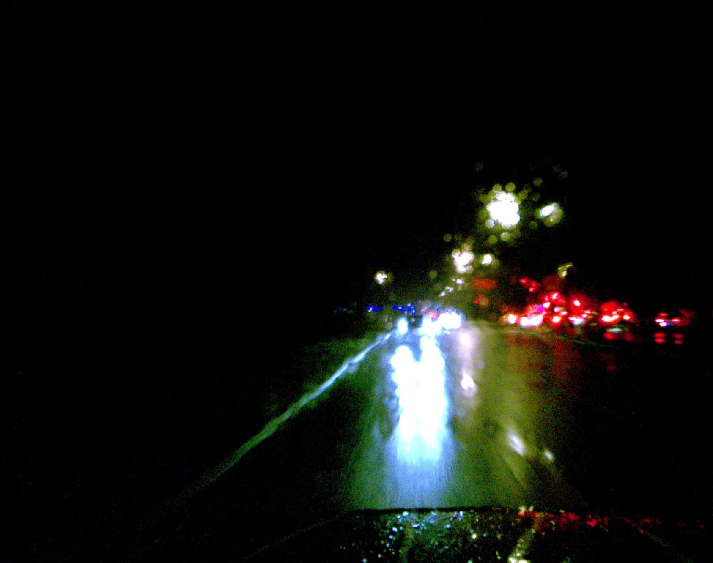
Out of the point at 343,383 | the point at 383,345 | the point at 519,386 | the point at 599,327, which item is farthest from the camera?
the point at 599,327

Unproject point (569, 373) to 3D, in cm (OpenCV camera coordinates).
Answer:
(560, 242, 934)

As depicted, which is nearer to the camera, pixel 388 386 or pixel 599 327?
pixel 388 386

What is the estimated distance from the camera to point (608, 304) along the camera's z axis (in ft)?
168

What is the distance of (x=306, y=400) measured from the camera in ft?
24.6

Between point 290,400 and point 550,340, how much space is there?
18.8 m

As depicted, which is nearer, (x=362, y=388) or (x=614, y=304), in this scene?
(x=362, y=388)

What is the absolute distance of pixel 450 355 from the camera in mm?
14931

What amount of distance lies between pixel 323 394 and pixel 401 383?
6.45 feet

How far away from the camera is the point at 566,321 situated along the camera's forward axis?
27995 mm

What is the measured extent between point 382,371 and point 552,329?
22951 millimetres

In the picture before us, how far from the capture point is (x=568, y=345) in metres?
17.3

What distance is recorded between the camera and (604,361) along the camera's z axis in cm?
1141

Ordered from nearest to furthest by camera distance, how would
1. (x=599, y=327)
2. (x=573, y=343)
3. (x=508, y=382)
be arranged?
(x=508, y=382) → (x=573, y=343) → (x=599, y=327)

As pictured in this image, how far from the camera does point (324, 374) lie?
994 cm

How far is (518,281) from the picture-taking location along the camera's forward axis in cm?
5910

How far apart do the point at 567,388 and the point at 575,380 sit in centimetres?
116

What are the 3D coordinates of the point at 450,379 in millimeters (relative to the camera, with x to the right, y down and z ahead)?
(2399, 2513, 9479)

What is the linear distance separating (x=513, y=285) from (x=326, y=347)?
39.2 m

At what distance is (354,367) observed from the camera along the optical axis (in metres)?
12.6

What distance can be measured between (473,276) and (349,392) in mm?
46031

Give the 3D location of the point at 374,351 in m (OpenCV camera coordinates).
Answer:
(0.88, 3.31, 18.12)

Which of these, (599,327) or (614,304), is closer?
(599,327)
